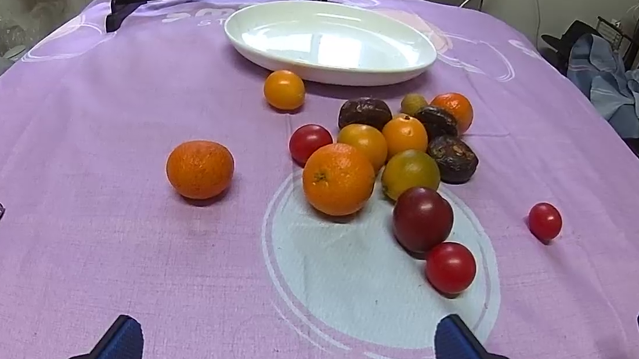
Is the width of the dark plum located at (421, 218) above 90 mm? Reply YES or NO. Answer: NO
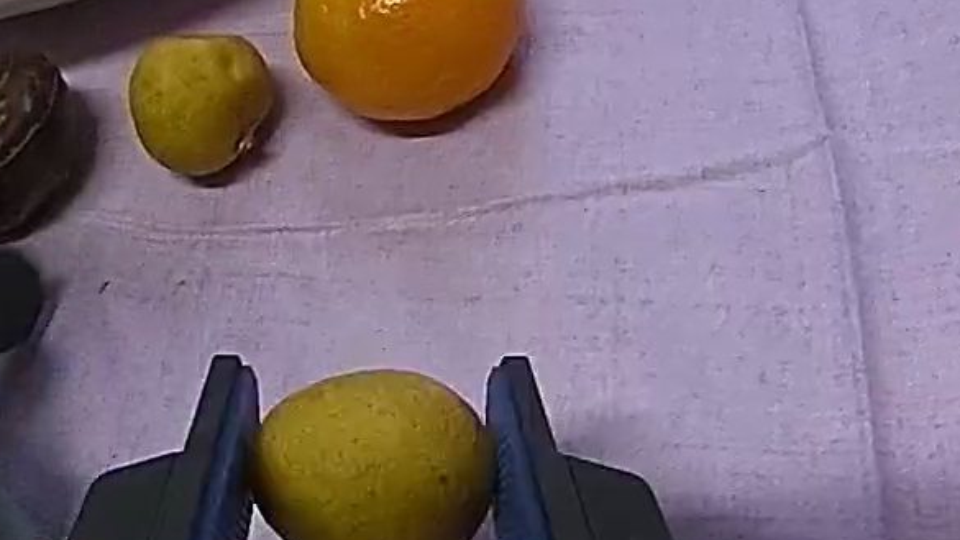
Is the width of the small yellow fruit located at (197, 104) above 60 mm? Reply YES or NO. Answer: NO
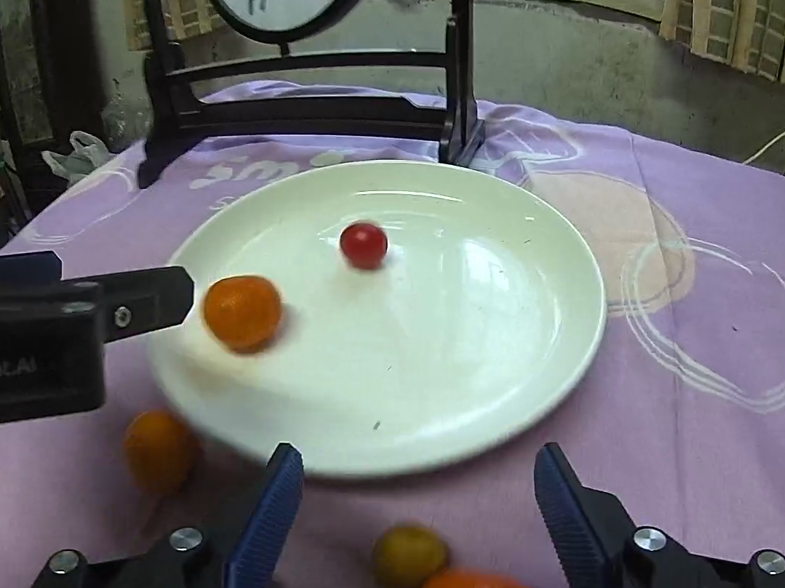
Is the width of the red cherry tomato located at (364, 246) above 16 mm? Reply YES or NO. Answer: YES
